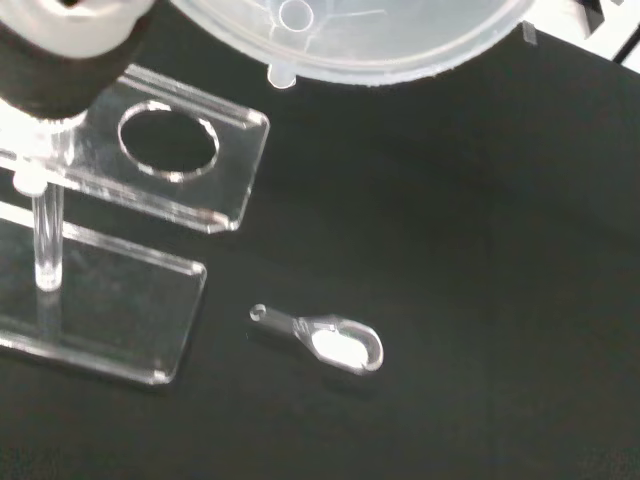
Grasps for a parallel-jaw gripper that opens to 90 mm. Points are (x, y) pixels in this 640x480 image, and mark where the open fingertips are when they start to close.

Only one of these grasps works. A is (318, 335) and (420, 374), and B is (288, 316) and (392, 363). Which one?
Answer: B

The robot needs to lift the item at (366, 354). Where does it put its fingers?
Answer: [[290, 317], [390, 360]]

